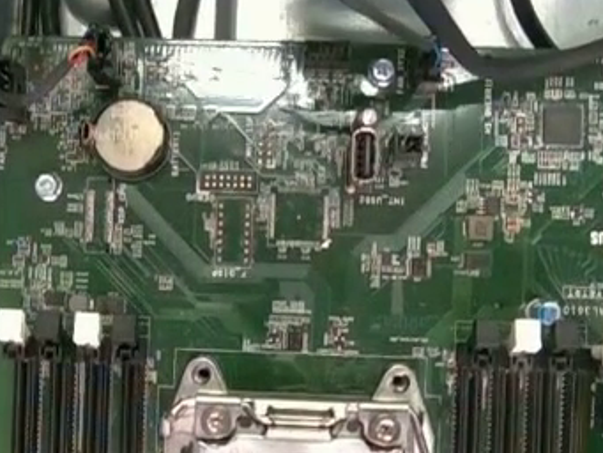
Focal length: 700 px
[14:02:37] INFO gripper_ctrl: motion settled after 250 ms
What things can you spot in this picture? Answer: I can see a green circuit board with a coin-cell battery, a vertical USB port, memory slots, a metal CPU socket, screws, small chips and dark cables.
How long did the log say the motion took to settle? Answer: 250 ms
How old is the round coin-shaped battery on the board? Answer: The photo can't show how old the battery is.
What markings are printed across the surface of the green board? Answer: Small white letters and lines
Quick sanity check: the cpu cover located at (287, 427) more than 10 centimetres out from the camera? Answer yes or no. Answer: yes
